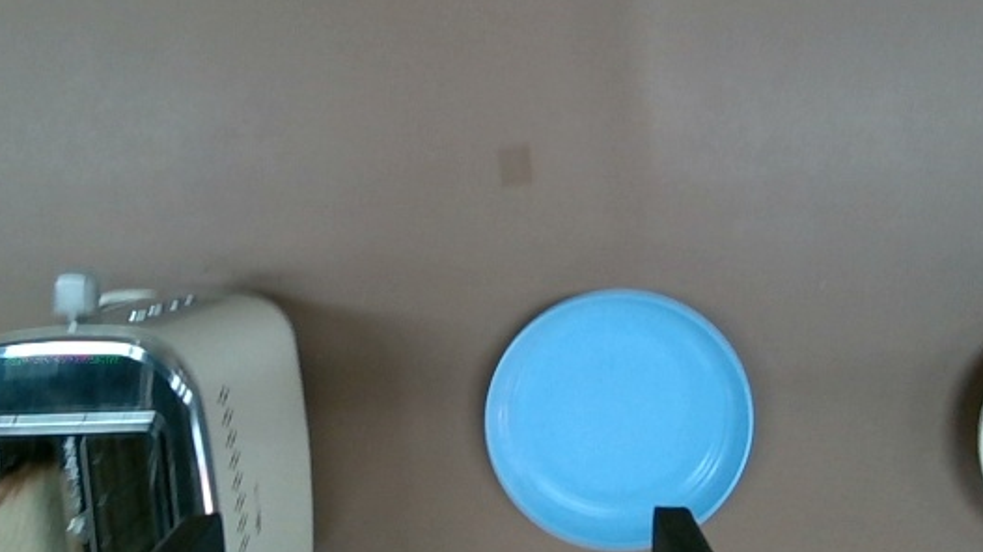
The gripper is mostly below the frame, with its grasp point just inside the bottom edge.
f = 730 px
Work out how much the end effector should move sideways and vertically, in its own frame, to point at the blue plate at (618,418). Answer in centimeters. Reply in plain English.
Aligning the claw with the blue plate at (618,418) in the end effector's frame takes 10.8 cm right and 9.7 cm down.
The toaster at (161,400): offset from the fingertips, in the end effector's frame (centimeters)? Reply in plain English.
Measured from the fingertips in gripper coordinates, the toaster at (161,400) lies 16.8 cm left, 3.7 cm down and 22.4 cm forward.
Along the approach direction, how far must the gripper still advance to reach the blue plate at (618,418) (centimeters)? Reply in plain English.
The approach-axis offset between the TCP and the blue plate at (618,418) is 38.0 cm.
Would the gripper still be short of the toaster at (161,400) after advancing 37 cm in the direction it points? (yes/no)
no
